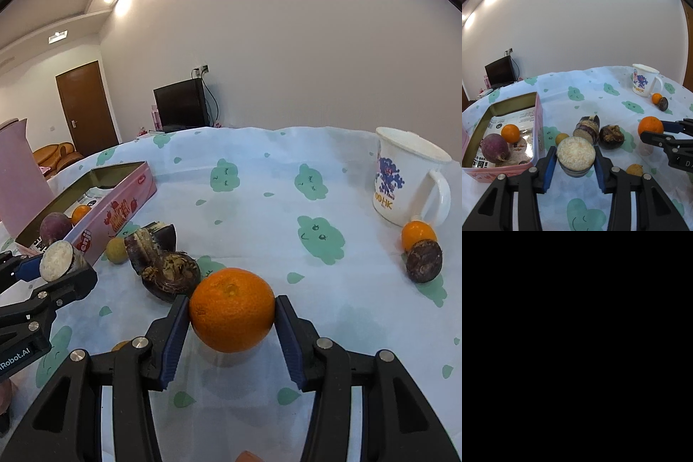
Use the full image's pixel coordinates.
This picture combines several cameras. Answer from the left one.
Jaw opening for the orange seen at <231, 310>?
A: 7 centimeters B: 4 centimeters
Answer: B
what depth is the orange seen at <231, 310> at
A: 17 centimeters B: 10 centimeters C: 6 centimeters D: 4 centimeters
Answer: B
